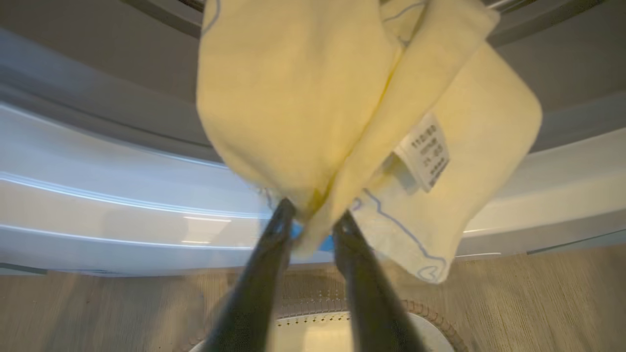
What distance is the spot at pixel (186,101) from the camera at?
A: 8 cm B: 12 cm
A

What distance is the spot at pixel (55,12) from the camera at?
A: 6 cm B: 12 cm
A

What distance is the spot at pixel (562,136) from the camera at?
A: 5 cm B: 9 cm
B

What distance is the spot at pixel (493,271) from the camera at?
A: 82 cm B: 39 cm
B

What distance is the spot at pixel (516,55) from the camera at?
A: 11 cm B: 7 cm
A

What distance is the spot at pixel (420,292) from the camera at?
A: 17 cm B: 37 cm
B

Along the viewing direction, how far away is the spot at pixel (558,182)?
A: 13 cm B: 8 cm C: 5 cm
A

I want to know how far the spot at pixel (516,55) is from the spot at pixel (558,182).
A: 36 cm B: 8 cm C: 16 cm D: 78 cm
B

